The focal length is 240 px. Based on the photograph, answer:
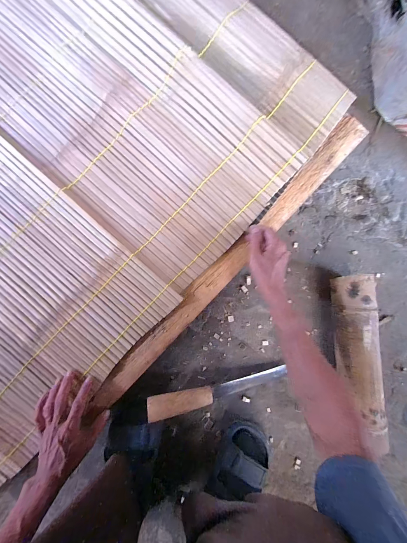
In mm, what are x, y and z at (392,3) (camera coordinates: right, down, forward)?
(332, -470, 441)

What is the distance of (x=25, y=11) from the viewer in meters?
0.469

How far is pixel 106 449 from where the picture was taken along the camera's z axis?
46.3 centimetres

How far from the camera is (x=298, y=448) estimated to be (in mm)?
506

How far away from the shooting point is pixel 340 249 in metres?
0.540

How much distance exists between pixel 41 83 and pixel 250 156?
0.430m

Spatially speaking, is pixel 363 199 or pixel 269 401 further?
pixel 363 199

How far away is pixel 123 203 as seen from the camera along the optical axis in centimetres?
47.9

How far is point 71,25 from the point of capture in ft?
1.534

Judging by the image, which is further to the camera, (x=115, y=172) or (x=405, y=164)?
(x=405, y=164)

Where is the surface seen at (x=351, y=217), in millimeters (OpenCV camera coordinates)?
(337, -123, 552)

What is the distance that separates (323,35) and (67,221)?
2.372 feet

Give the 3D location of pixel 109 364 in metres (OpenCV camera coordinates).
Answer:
(-0.182, 0.179, 0.453)

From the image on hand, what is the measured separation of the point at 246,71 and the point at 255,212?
0.279 meters

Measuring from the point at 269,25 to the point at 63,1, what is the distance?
0.402m

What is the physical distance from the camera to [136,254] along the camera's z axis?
47.0cm

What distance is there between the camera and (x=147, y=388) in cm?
50.5

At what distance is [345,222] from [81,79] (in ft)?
2.020

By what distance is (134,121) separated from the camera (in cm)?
47.5

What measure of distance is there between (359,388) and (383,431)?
9.6cm

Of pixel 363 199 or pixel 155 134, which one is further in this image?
pixel 363 199
